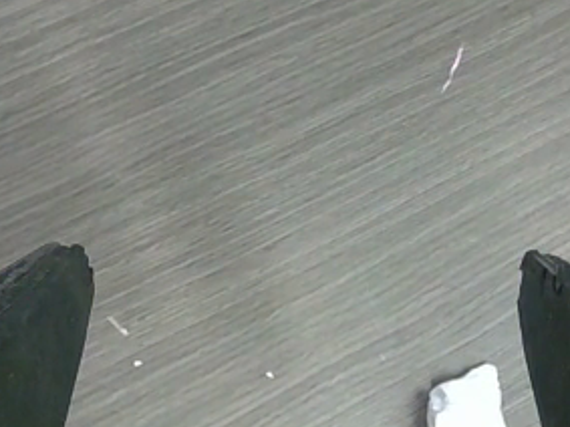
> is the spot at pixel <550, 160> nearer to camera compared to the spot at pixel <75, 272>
Nope.
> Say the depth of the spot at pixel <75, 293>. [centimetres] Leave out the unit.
14.6
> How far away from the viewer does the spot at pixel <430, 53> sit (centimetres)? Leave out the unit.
35.5
